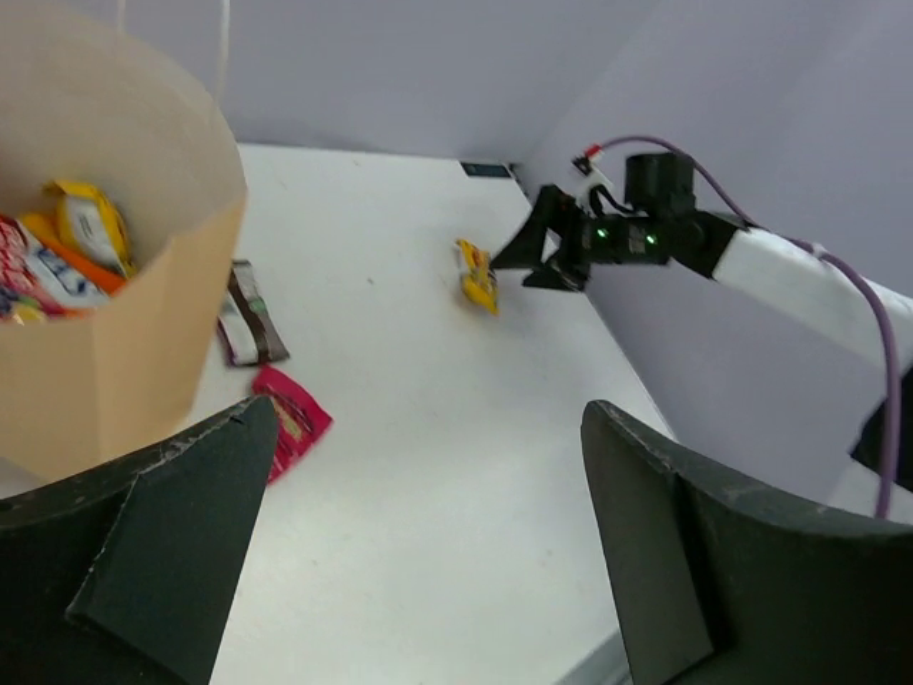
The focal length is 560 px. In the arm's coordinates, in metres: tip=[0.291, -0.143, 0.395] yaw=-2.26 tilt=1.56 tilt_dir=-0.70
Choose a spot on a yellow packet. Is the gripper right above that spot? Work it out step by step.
Yellow packet: pixel (86, 236)
Spot straight below the gripper: (178, 647)
Error right in the image ≈ -0.143 m
Error up in the image ≈ 0.200 m
Image right, in the arm's axes = (cos(yaw), sin(yaw)) = (cos(-2.26), sin(-2.26)) = (-0.636, -0.772)
Image up, in the arm's axes = (-sin(yaw), cos(yaw)) = (0.772, -0.636)
Move = error right × image right + error up × image up = -0.143 × (-0.636, -0.772) + 0.200 × (0.772, -0.636) = (0.245, -0.017) m
New position = tip + move = (0.291, -0.143) + (0.245, -0.017) = (0.536, -0.160) m
Length of the move = √(0.245² + (-0.017)²) = 0.246 m
Lined up (within 0.02 m)? 0.246 ≥ 0.02, so no
